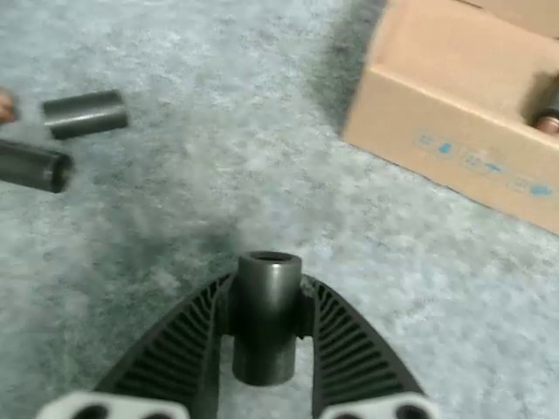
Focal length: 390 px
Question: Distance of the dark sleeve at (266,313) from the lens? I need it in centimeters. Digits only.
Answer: 11.6

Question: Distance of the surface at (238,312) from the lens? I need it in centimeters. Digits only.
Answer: 11.9

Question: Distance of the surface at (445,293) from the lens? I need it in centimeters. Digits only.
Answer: 17.6

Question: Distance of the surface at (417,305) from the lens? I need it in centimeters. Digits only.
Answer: 17.2

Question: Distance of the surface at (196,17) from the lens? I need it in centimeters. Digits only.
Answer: 23.2

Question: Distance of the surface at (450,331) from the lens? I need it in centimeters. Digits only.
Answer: 16.9

